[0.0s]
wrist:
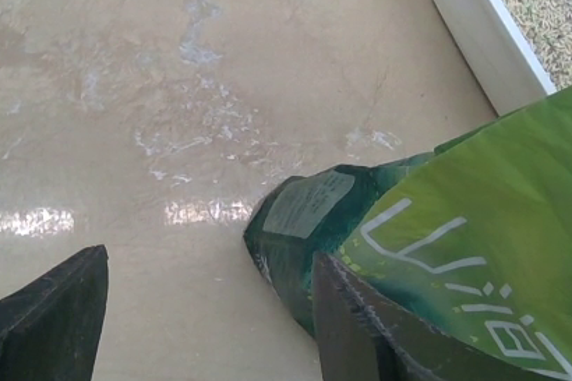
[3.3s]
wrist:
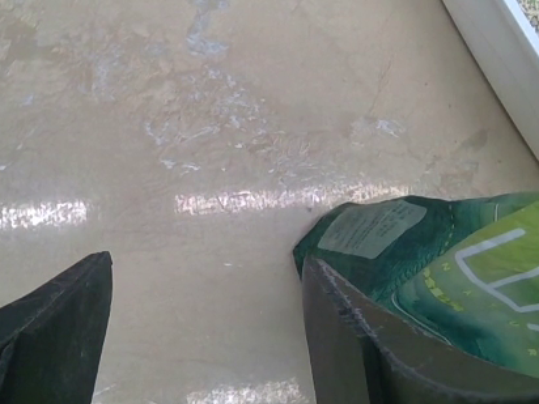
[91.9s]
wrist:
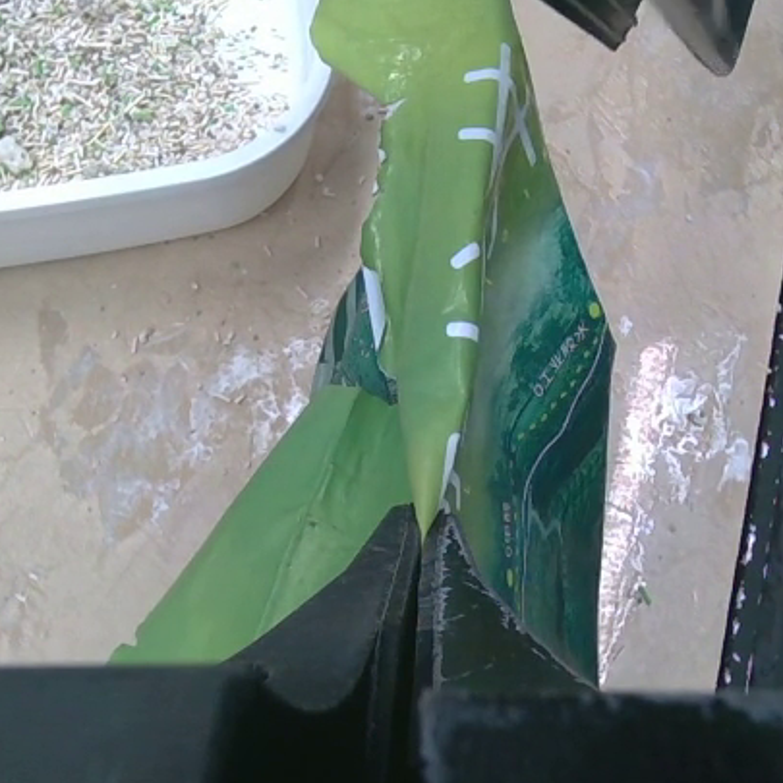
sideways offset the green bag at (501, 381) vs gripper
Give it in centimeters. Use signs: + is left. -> -1.7
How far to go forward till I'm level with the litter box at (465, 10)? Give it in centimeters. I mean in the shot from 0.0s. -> 27.5
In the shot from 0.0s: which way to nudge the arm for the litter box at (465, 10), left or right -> right
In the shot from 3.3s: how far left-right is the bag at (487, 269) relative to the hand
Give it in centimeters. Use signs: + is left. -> -10.3
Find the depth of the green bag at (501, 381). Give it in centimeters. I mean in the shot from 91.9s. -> 19.1
